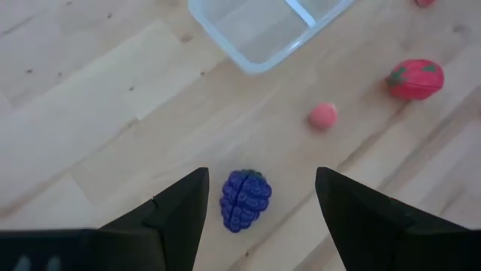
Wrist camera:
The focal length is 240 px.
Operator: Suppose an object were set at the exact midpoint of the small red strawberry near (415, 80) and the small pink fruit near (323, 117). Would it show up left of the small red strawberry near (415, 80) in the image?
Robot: yes
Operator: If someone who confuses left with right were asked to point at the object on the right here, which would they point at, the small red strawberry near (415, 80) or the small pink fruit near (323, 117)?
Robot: the small pink fruit
